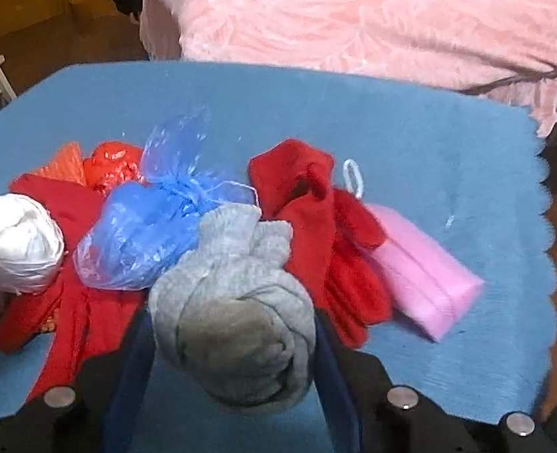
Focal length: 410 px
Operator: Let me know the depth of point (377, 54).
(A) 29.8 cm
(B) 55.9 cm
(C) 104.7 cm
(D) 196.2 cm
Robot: B
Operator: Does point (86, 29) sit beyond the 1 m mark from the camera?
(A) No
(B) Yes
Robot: B
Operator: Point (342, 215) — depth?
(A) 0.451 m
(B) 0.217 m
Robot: B
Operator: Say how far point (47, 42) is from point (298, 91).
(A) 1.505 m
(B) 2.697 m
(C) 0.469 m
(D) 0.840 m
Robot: B
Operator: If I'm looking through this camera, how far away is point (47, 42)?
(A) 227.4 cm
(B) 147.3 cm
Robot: A
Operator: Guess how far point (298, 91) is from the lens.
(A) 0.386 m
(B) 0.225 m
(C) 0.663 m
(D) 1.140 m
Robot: A
